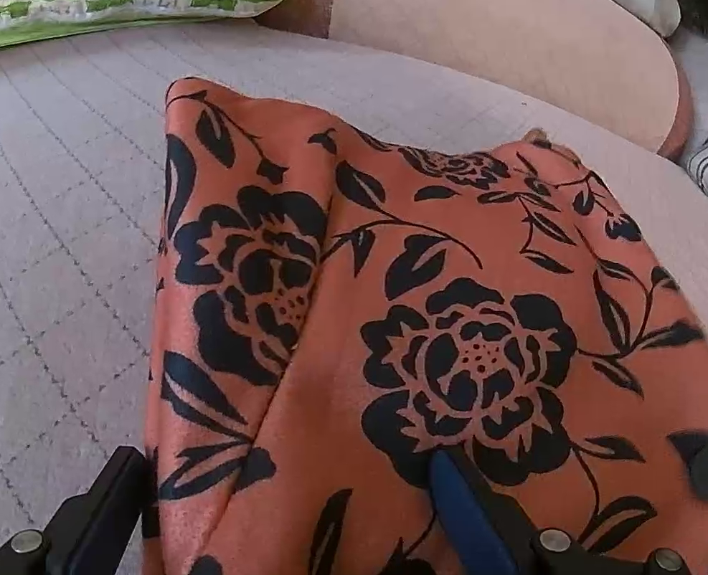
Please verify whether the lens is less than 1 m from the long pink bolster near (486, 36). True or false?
true
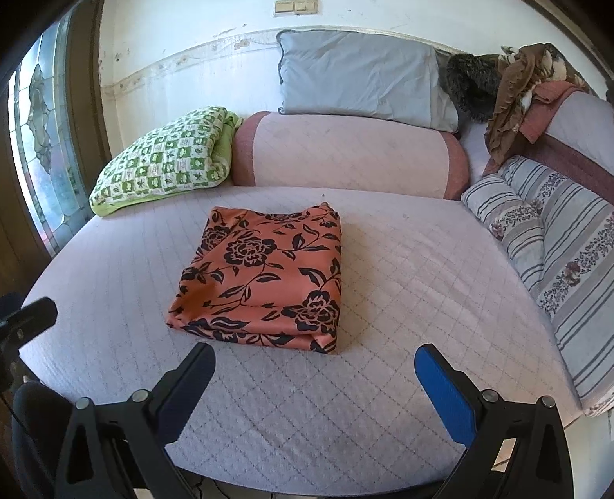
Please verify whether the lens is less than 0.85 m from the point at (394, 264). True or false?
true
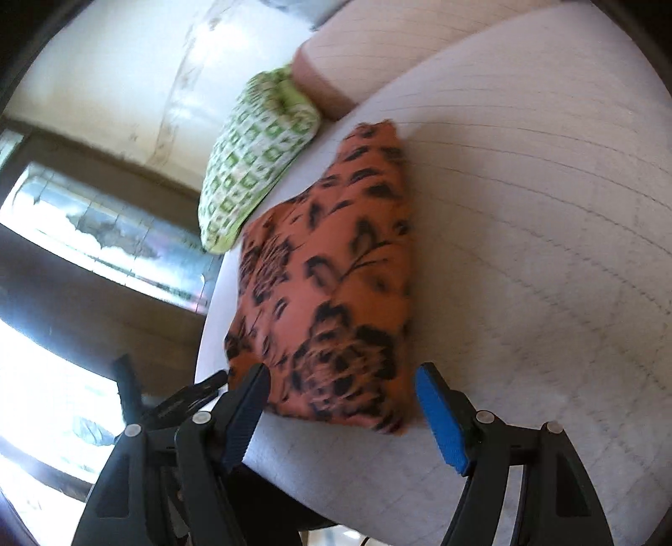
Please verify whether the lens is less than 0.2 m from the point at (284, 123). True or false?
false
